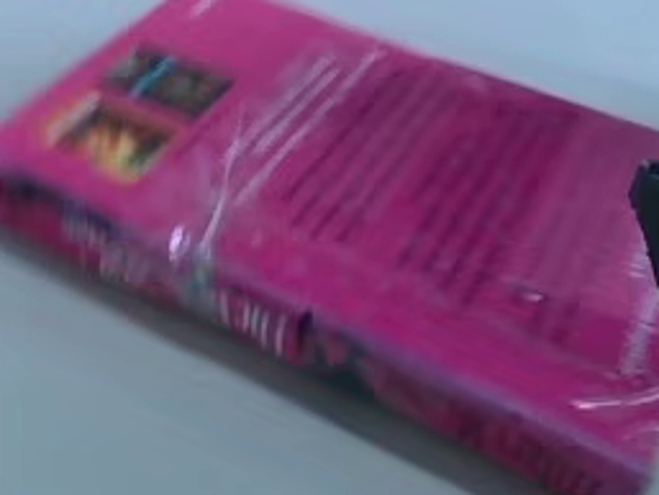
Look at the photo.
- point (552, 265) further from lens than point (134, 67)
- no
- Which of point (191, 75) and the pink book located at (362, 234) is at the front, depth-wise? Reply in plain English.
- The pink book located at (362, 234), by the look of it.
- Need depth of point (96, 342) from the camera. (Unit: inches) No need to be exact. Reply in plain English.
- Roughly 12 in from the viewpoint.
